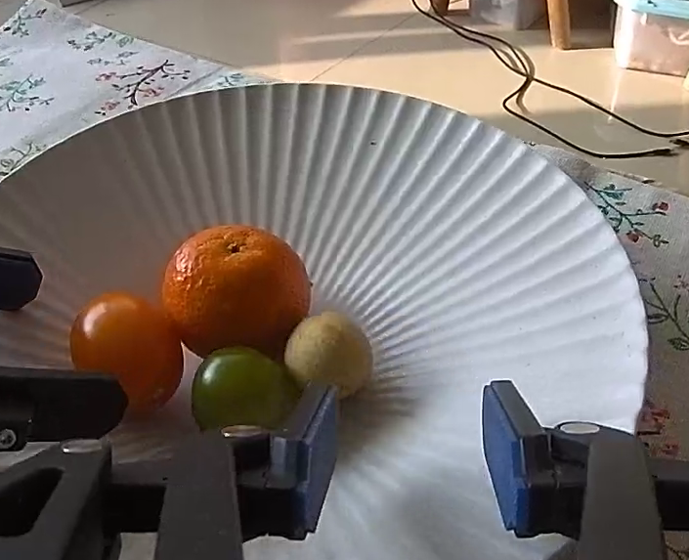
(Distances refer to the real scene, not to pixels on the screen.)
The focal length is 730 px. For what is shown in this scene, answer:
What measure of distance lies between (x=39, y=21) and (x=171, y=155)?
0.255 meters

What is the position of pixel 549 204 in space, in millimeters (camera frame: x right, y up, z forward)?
(62, 22, 212)

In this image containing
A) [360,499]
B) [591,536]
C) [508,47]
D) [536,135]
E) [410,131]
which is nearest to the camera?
[591,536]

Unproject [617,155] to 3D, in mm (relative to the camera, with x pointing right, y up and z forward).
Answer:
(344, 155, 868)

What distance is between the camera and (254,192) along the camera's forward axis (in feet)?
0.818

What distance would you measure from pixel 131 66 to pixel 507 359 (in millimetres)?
279

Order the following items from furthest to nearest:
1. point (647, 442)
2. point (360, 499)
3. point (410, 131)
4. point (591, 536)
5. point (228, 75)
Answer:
point (228, 75)
point (410, 131)
point (647, 442)
point (360, 499)
point (591, 536)

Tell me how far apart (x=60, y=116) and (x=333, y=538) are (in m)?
0.265

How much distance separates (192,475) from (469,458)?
9.7cm

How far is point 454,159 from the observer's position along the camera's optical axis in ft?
0.774

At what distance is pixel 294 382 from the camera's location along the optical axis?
0.190m

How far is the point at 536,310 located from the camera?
0.194 meters

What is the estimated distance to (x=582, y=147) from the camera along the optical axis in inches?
34.81

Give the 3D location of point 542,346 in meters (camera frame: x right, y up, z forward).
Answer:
(0.051, -0.018, 0.185)

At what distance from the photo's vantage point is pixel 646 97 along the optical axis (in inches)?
37.82

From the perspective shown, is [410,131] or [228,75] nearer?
[410,131]

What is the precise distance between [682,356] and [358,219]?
11.5cm

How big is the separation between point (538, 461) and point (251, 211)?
6.45 inches

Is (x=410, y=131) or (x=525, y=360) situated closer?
(x=525, y=360)

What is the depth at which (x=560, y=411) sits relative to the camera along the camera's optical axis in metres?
0.165

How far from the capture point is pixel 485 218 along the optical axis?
0.728 feet

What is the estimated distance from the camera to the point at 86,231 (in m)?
0.234

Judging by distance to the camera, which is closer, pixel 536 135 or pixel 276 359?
pixel 276 359
